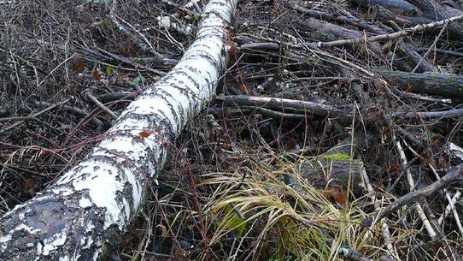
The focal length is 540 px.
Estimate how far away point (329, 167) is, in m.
2.83
